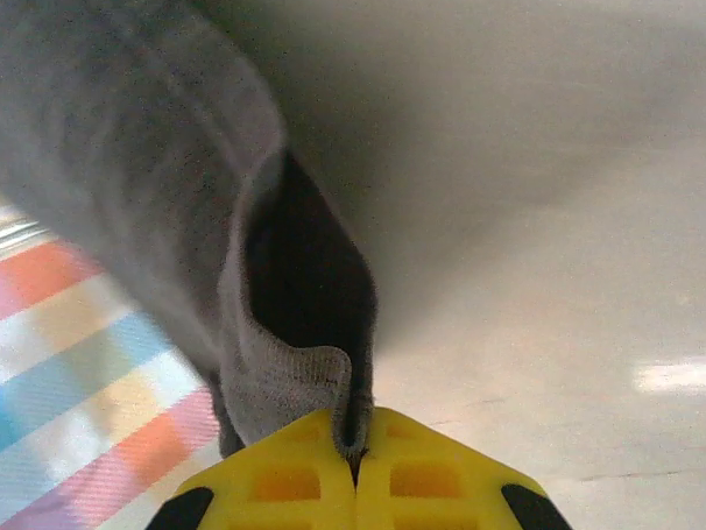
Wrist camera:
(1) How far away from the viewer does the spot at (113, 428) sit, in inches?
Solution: 28.9
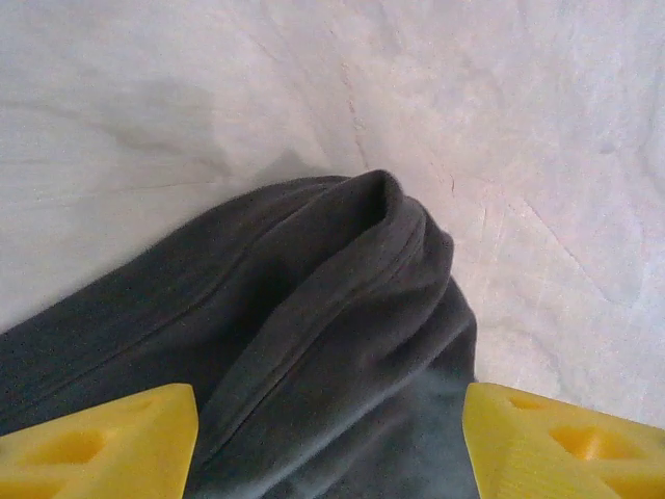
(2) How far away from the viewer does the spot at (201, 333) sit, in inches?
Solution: 5.2
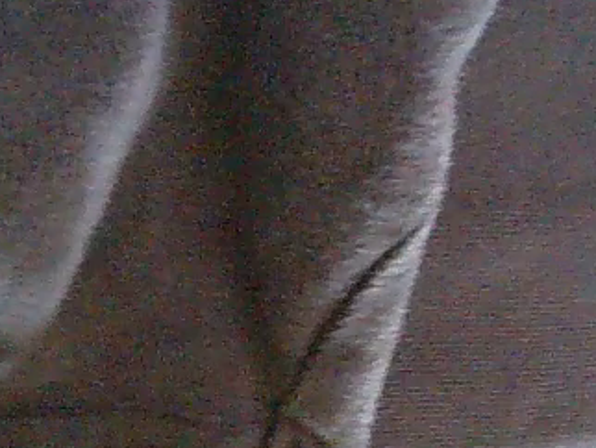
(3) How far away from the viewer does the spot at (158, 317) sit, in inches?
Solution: 3.8
